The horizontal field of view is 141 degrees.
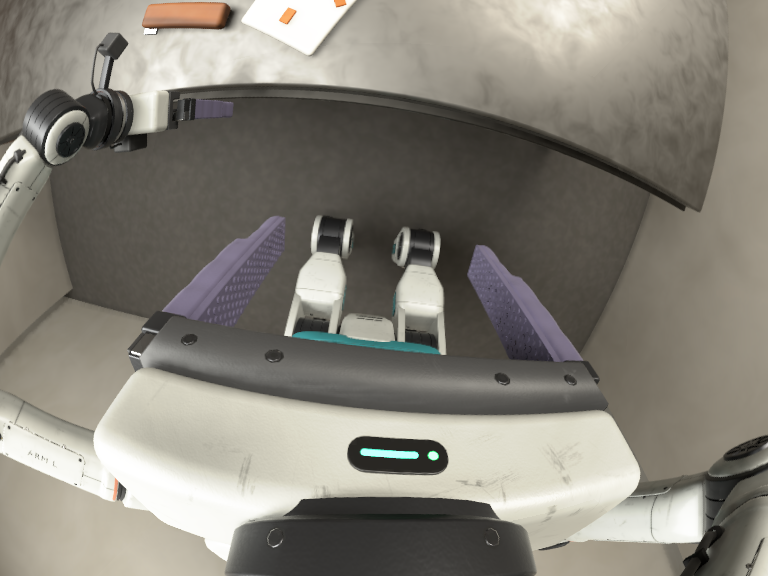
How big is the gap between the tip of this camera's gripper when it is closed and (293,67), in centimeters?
36.8

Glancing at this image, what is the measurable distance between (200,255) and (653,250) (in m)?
2.334

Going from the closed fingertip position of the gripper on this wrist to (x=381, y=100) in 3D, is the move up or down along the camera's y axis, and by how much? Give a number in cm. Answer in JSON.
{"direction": "up", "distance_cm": 28.0}

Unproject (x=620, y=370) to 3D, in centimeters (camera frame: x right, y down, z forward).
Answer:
(130.9, 45.7, 133.9)

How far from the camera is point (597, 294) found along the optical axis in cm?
151.0

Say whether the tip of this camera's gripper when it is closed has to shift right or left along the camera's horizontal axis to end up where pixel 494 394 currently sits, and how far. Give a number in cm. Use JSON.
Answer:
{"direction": "right", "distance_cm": 3.0}

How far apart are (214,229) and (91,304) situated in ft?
4.381

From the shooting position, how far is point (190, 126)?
1.065 meters

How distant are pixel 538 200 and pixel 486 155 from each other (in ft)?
1.075

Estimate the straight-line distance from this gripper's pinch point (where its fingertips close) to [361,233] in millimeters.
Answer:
1157

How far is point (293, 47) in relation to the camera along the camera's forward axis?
1.140 feet

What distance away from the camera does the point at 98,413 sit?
0.924m

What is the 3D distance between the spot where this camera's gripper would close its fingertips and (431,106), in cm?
37.0

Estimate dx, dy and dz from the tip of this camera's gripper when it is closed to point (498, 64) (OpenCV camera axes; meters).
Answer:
(0.177, -0.313, 0.162)

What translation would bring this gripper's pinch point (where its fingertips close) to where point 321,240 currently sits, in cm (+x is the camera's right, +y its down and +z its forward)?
(-17.0, -10.3, 63.9)

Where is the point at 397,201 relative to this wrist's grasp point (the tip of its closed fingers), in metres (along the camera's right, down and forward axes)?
(0.059, -0.334, 1.066)

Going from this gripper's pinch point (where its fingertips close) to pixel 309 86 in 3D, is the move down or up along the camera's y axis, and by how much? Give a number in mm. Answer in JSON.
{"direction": "up", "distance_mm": 273}

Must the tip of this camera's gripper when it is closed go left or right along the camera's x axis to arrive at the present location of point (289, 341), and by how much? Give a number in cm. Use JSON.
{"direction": "left", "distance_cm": 2.2}

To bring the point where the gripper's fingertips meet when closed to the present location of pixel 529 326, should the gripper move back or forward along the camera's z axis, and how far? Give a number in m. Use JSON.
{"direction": "back", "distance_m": 0.080}

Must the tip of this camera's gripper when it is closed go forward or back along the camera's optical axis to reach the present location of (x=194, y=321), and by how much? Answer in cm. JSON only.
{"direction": "back", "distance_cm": 13.1}
